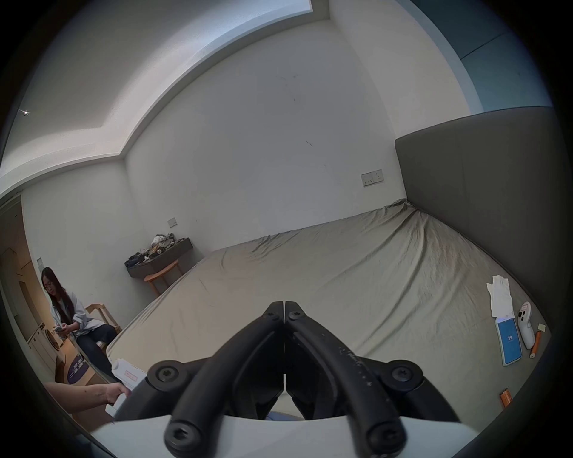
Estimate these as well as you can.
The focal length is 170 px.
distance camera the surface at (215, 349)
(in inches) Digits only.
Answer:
18.9
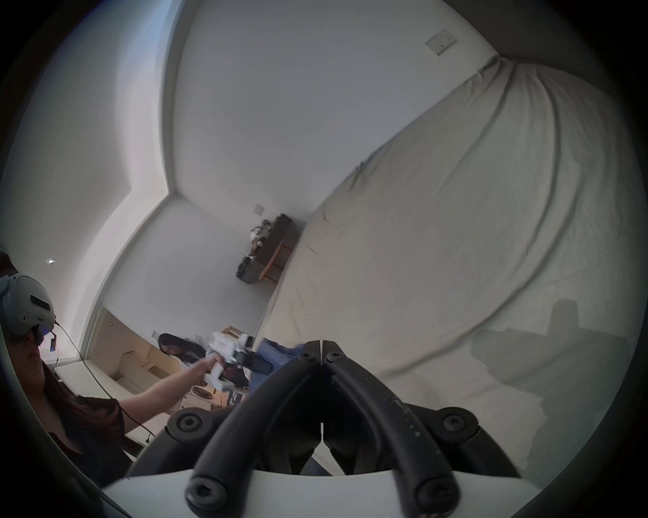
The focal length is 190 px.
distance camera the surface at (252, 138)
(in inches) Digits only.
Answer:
51.1
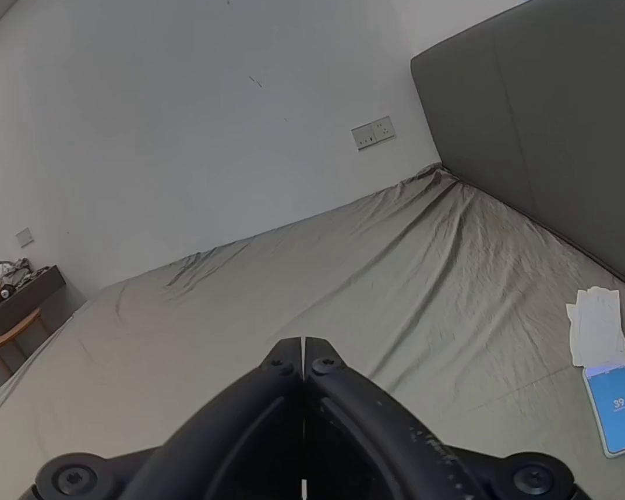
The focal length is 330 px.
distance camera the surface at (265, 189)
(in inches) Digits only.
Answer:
57.5
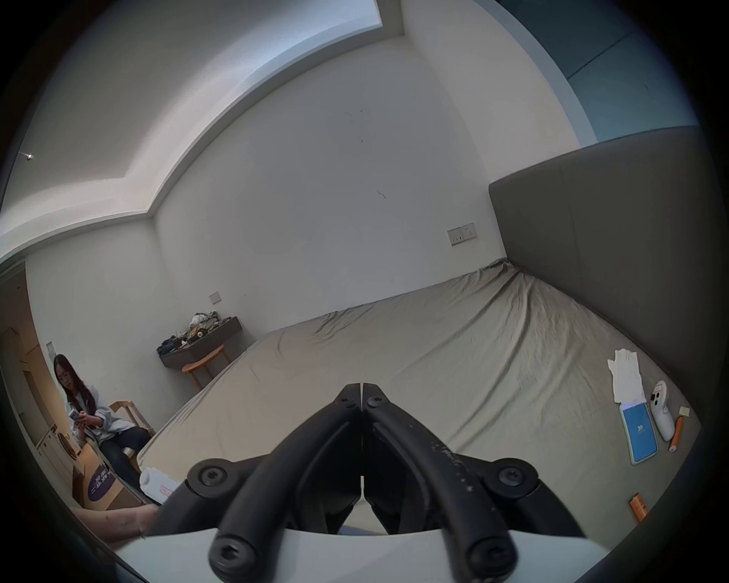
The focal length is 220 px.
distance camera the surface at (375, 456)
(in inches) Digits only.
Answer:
2.9
